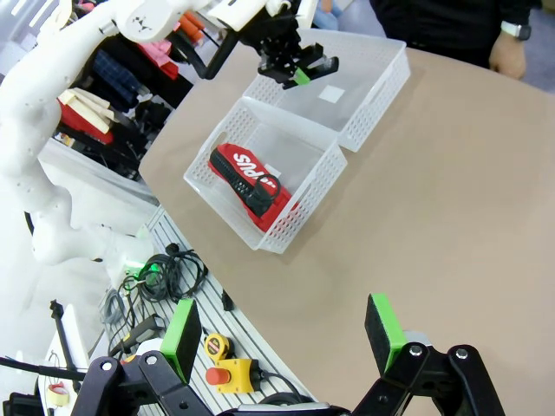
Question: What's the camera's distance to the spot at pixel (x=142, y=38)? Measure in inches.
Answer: That's 14.4 in.

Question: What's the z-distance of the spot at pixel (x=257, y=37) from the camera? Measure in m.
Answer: Close to 0.412 m.

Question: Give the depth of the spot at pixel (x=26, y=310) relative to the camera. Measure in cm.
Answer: About 158.0 cm from the camera.

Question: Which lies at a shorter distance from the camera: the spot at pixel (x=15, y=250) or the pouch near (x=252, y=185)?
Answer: Pretty sure it's the pouch near (x=252, y=185).

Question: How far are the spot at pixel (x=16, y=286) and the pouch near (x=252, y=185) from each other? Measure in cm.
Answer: About 197.8 cm.

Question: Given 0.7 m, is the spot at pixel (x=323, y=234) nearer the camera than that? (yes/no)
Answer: Yes

